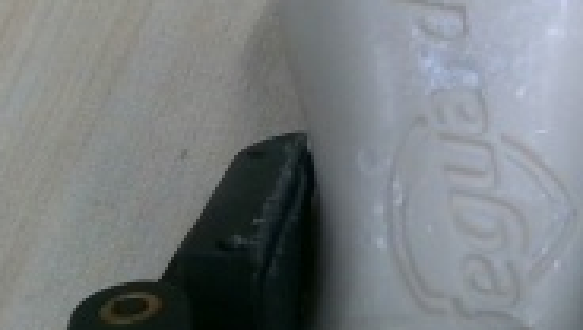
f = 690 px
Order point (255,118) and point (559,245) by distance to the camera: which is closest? Closer: point (559,245)
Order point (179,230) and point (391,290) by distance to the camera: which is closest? Closer: point (391,290)
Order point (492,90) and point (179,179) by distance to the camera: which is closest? Closer: point (492,90)
